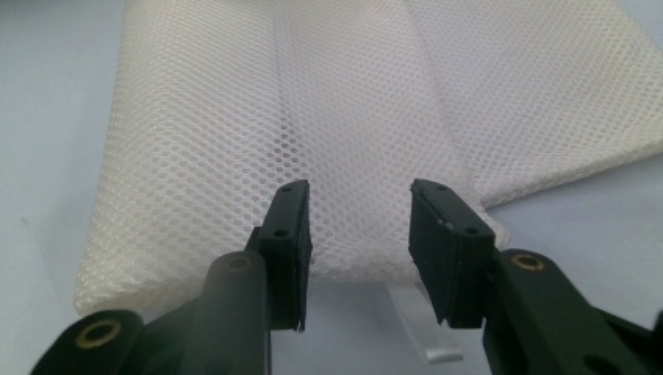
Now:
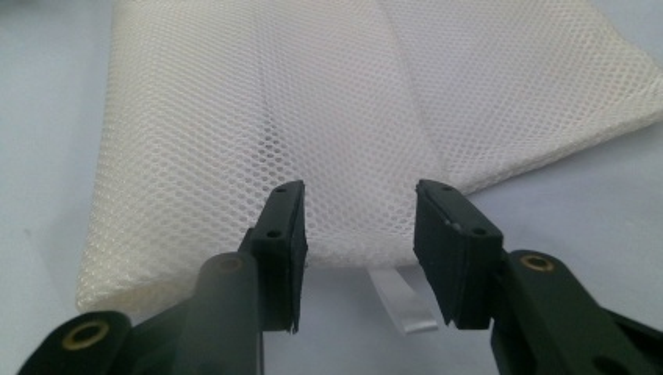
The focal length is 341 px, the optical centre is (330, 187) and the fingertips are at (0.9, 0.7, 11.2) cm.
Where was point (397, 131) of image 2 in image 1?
[419, 134]
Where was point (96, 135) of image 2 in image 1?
[103, 122]
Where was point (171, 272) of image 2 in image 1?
[179, 277]
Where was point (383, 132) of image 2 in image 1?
[404, 134]
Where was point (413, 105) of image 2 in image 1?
[436, 107]
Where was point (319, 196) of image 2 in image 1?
[337, 201]
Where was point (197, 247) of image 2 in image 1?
[208, 252]
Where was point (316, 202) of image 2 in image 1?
[334, 208]
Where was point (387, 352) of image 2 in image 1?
[401, 369]
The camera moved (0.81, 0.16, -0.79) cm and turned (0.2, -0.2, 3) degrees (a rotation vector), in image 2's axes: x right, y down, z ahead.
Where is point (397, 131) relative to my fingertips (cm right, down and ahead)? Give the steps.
Match in image 1: (419, 134)
Lens distortion: small
Without the rotation = (419, 134) rotated by (-0.2, 0.2, -3) degrees = (417, 131)
Shift in x = 417 - 397 = 20 px
Pixels from centre = 417 - 330 = 87 px
Depth = (focal length * move right - pixels from centre * move ahead) / shift = (341 * 0.81 - 87 * (-0.79)) / 20 = (276.21 - (-68.73)) / 20 = 344.94 / 20 = 17.2 cm
Right of the camera = (x - centre x) * depth / focal length = (397 - 330) * 17.2 / 341 = 3.4 cm
Down from the camera = (y - centre y) * depth / focal length = (131 - 187) * 17.2 / 341 = -2.8 cm
From the fingertips = (right, down, depth) - fingertips = (3.4, -2.8, 17.2) - (0.9, 0.7, 11.2) = (2.5, -3.5, 6.0) cm
Would closing now pinch that exact spot? no
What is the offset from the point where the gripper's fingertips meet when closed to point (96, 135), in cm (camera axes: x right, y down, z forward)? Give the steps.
Match in image 1: (103, 122)
Lens distortion: small
Without the rotation = (103, 122) rotated by (-0.2, 0.2, -3) degrees = (102, 135)
Shift in x = 102 - 96 = 6 px, too small to triangulate
Depth by eye: about 19.0 cm
Right of the camera: about -13.2 cm
Down from the camera: about -2.9 cm
From the fingertips = (right, down, depth) - fingertips = (-13.2, -2.9, 19.0) - (0.9, 0.7, 11.2) = (-14.1, -3.6, 7.8) cm
Would closing now pinch that exact spot? no
